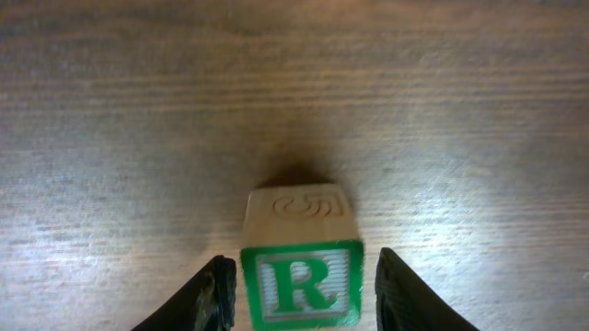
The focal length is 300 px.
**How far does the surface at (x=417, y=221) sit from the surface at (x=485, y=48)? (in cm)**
~5.9 centimeters

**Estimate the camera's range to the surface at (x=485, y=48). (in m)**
0.086 meters, roughly.

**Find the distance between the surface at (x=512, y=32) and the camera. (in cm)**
The camera is 8.5 centimeters from the surface at (x=512, y=32).

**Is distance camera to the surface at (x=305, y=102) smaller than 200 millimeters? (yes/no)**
Yes

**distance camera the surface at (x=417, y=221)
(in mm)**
About 108 millimeters.

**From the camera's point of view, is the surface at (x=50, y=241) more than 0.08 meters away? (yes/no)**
Yes

